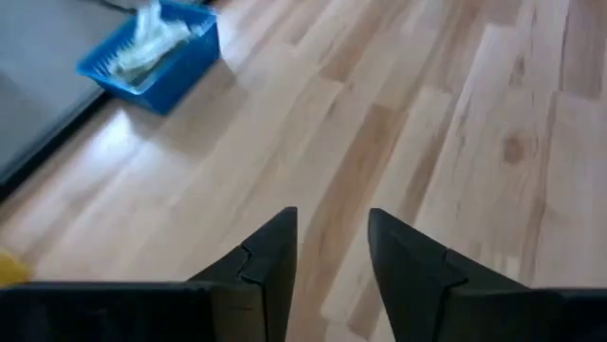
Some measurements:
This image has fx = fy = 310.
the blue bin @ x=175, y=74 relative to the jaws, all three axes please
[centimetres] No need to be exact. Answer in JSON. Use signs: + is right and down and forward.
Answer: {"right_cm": -17, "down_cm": -4, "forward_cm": 29}
